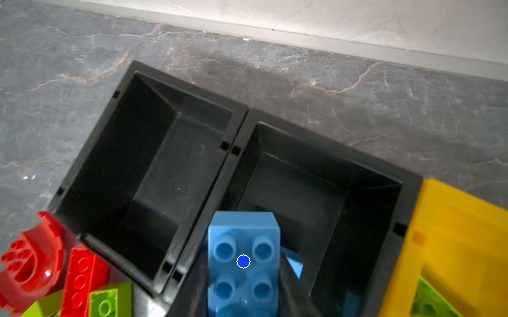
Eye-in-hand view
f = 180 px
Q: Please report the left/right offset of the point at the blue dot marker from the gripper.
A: Right: 0.1 cm.
